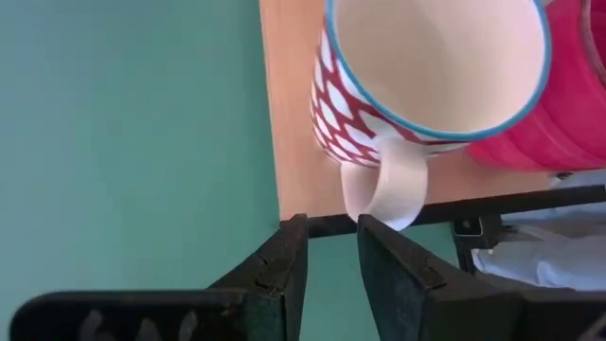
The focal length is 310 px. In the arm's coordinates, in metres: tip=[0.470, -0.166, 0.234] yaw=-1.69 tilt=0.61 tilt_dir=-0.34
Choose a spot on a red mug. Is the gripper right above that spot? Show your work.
Red mug: pixel (568, 113)
Where the gripper would land: (284, 243)
Error right in the image ≈ 0.101 m
Error up in the image ≈ 0.046 m
Image right, in the arm's axes = (cos(yaw), sin(yaw)) = (cos(-1.69), sin(-1.69)) = (-0.119, -0.993)
Image up, in the arm's axes = (-sin(yaw), cos(yaw)) = (0.993, -0.119)
Move = error right × image right + error up × image up = 0.101 × (-0.119, -0.993) + 0.046 × (0.993, -0.119) = (0.034, -0.106) m
Goal = tip + move = (0.470, -0.166) + (0.034, -0.106) = (0.504, -0.272) m
Distance to move = √(0.034² + (-0.106)²) = 0.111 m
Lined up (within 0.02 m)? 0.111 ≥ 0.02, so no
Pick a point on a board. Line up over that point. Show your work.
Board: pixel (283, 113)
Where the gripper would land: (284, 243)
Error right in the image ≈ -0.013 m
Error up in the image ≈ 0.082 m
Image right, in the arm's axes = (cos(yaw), sin(yaw)) = (cos(-1.69), sin(-1.69)) = (-0.119, -0.993)
Image up, in the arm's axes = (-sin(yaw), cos(yaw)) = (0.993, -0.119)
Move = error right × image right + error up × image up = -0.013 × (-0.119, -0.993) + 0.082 × (0.993, -0.119) = (0.083, 0.003) m
Goal = tip + move = (0.470, -0.166) + (0.083, 0.003) = (0.553, -0.163) m
Distance to move = √(0.083² + 0.003²) = 0.083 m
Lined up already (within 0.02 m)? 0.083 ≥ 0.02, so no
